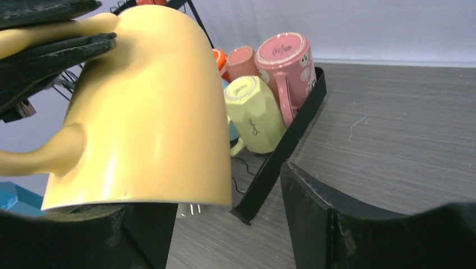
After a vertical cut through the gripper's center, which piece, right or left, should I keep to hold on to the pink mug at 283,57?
Right
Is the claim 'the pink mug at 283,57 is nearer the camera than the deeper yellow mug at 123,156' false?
Yes
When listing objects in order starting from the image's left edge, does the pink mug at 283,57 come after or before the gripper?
After
